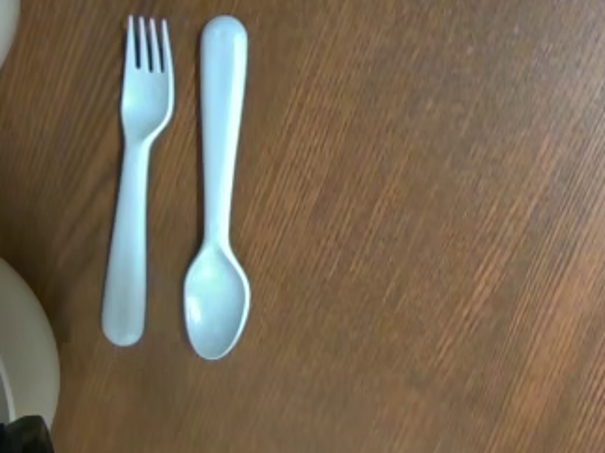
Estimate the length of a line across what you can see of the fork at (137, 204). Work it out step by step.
Real span ≈ 16.2 cm
Endpoints: (125, 346), (154, 19)
Span in the image = sqrt((154 - 125)^2 + (346 - 19)^2) = 328 px
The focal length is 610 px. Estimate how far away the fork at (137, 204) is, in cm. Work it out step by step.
Distance = focal length * real span / span in the image = 610 * 16.2 / 328 = 30.1 cm
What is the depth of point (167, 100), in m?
0.288
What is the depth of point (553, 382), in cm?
28.9
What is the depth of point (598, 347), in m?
0.284
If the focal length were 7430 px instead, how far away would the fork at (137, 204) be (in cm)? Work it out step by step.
Distance = focal length * real span / span in the image = 7430 * 16.2 / 328 = 367.0 cm
